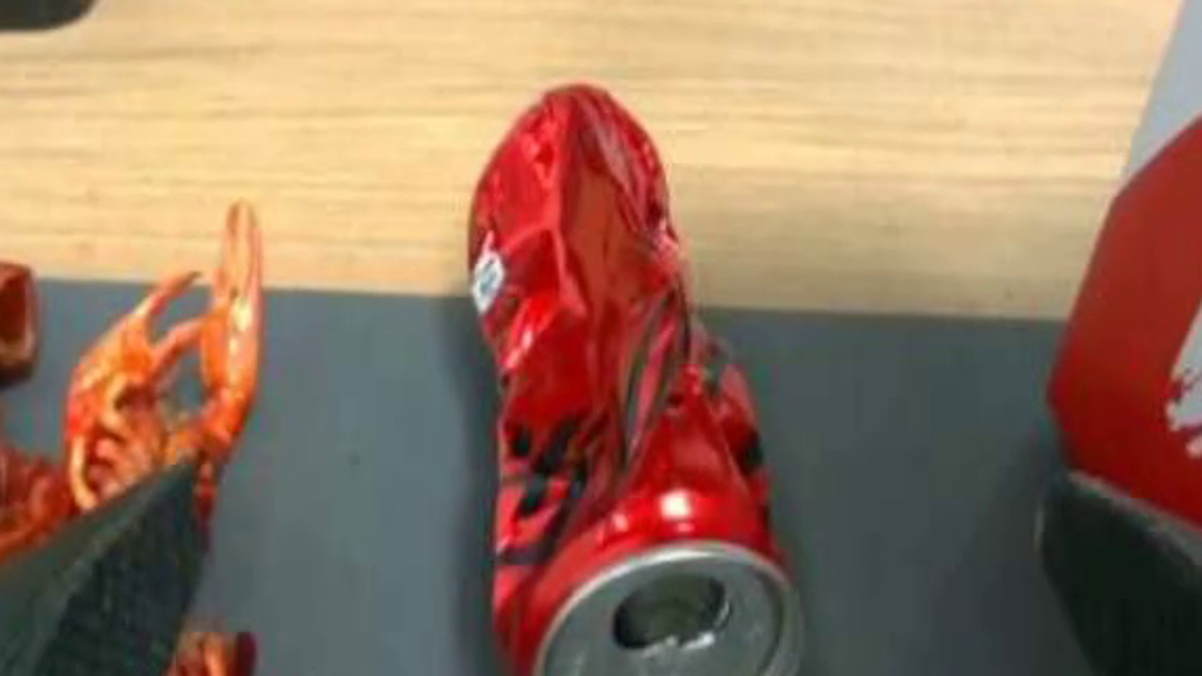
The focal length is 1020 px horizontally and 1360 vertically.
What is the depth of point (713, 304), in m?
0.320
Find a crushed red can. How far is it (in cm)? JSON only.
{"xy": [643, 591], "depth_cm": 19.1}
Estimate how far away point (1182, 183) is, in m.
0.211
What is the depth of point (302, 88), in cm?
41.3
